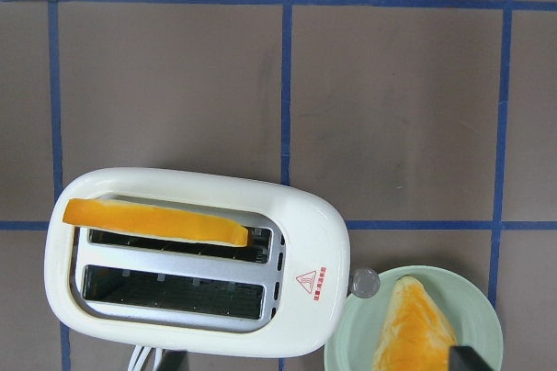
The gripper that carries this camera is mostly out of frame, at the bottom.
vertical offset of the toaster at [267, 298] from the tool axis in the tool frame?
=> 2.6 cm down
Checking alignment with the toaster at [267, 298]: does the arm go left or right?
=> left
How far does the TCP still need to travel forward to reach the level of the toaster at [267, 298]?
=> 15.0 cm
